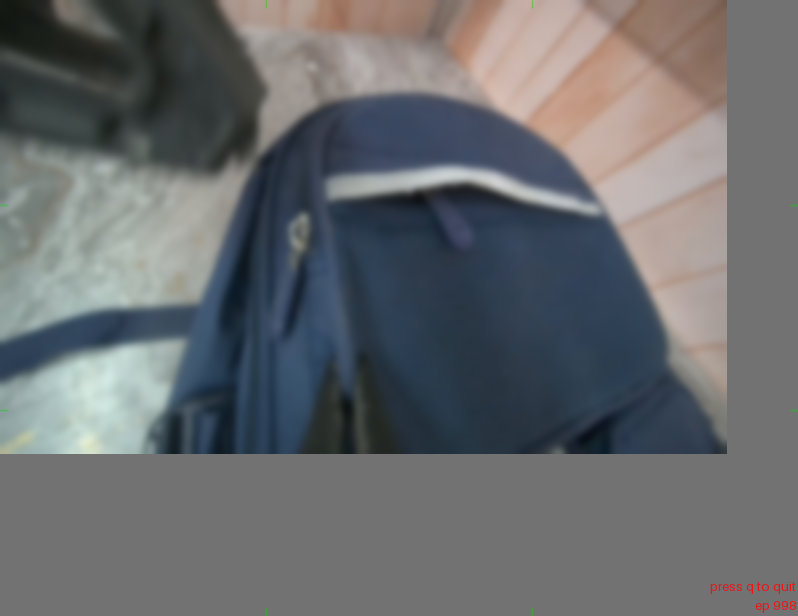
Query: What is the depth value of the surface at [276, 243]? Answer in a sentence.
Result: Along the camera's viewing axis, the surface at [276, 243] is 121 mm out.
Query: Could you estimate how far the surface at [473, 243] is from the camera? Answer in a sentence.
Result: By my estimate, the surface at [473, 243] is 149 mm from the camera.
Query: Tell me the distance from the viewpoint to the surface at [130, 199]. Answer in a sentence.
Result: The surface at [130, 199] lies at roughly 232 mm from the camera.
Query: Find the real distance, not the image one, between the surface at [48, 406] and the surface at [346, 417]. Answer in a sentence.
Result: As the crow flies, the surface at [48, 406] to the surface at [346, 417] is 221 mm.
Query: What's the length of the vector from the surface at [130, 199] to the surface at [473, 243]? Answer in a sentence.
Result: Measured point to point, the surface at [130, 199] and the surface at [473, 243] are 290 mm apart.
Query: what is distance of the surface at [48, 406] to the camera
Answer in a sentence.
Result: The photo places the surface at [48, 406] at a depth of 160 mm.
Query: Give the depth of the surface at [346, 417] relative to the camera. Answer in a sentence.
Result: Measured from the camera, the surface at [346, 417] is 77 mm away.
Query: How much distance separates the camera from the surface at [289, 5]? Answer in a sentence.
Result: From the lens, the surface at [289, 5] is about 467 mm away.
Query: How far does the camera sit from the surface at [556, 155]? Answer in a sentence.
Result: By my estimate, the surface at [556, 155] is 219 mm from the camera.
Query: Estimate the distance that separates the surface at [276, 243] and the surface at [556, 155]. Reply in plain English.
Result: Straight-line distance, the surface at [276, 243] to the surface at [556, 155]: 223 mm.
